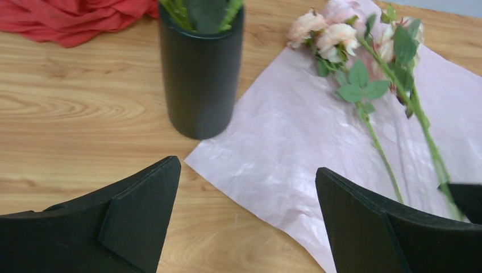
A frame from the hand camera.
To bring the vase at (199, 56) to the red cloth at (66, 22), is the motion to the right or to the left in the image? left
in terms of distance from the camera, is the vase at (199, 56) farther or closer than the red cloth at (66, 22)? closer
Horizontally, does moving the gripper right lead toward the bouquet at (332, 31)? yes
